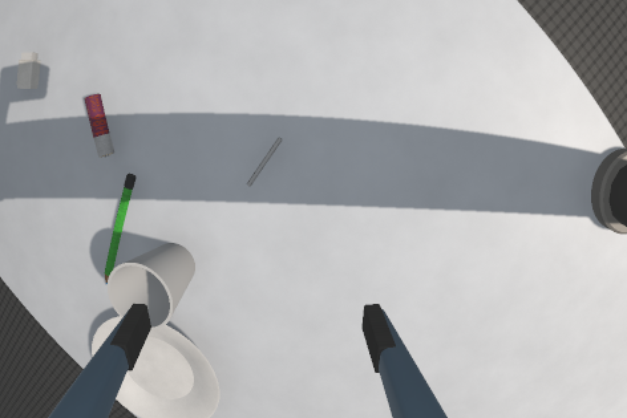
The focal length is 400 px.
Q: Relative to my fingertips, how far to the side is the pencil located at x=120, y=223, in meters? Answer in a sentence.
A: The left/right displacement of the pencil located at x=120, y=223 relative to the tool tip is 0.165m left.
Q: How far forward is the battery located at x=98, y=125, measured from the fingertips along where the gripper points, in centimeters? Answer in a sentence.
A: In the gripper's forward direction, the gap from the tips to the battery located at x=98, y=125 measures 27.2cm.
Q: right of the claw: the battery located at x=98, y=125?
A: Nope.
